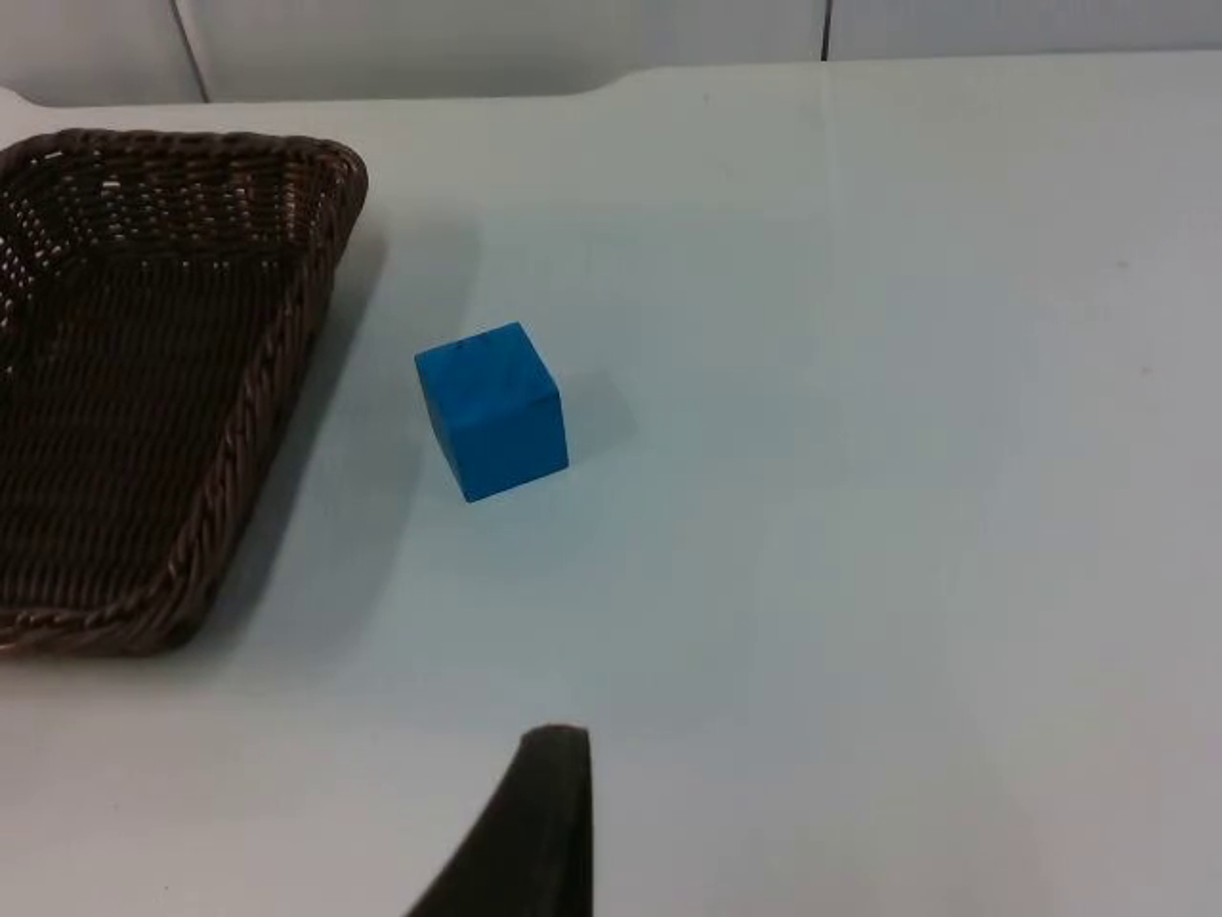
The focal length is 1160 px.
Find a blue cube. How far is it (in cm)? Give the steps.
Location: (493, 409)
Endpoints: (471, 336), (520, 483)
Span in pixels = √((520 - 471)² + (483 - 336)²) = 155 px
Physical span ≈ 6.7 cm
Distance from the camera = focal length × physical span / span in pixels = 1160 × 6.7 / 155 = 50.1 cm
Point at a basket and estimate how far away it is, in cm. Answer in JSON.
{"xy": [155, 383], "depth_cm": 55.2}
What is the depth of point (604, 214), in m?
0.640
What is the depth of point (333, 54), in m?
0.738
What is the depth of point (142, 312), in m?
0.585
